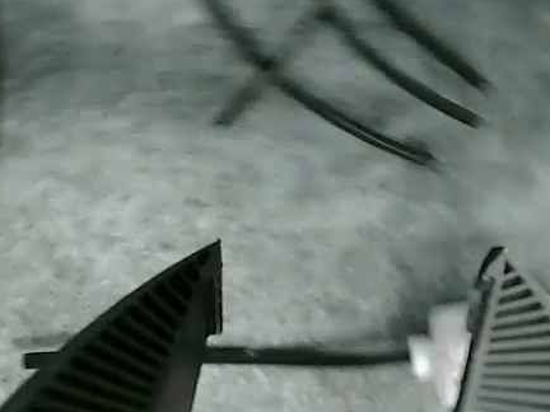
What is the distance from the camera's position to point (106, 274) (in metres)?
0.184

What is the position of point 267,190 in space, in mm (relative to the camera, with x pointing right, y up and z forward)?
(-2, 5, 173)

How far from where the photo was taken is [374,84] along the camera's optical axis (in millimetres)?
162

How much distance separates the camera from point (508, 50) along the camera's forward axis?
0.159 meters

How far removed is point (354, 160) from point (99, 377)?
0.103 metres

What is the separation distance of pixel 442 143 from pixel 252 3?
68 millimetres

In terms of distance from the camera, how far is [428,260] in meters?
0.184

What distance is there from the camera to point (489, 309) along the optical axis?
101mm

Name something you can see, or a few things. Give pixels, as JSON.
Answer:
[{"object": "thin black cord", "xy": [304, 356]}]

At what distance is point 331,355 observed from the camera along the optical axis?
198 mm

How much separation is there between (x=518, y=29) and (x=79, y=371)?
0.138 metres

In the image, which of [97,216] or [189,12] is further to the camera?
[97,216]

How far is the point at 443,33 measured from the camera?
15.7cm

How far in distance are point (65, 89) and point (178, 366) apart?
3.76 inches

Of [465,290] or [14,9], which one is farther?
[465,290]

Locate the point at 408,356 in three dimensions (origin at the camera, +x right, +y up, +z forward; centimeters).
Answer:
(4.4, -5.0, 19.8)

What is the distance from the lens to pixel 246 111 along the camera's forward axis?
0.538 ft
